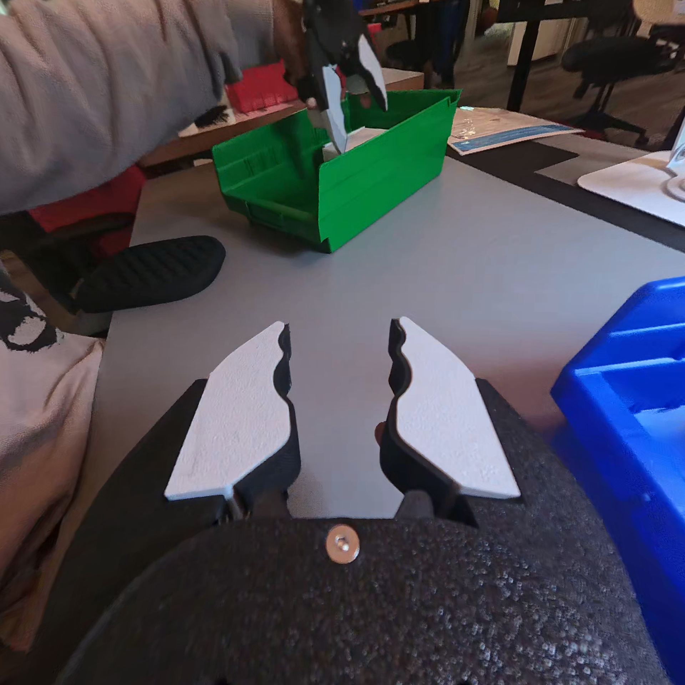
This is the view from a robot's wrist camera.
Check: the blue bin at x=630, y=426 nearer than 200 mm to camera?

Yes

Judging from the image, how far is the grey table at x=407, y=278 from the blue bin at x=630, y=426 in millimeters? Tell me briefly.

~216 mm

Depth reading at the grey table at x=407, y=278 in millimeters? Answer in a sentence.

The depth is 308 mm.

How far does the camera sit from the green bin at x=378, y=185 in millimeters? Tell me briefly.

356 mm.

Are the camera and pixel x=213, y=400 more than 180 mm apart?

No

